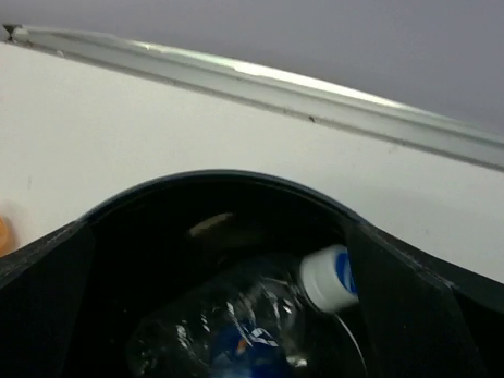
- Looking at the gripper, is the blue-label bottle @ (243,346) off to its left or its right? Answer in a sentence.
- The answer is right.
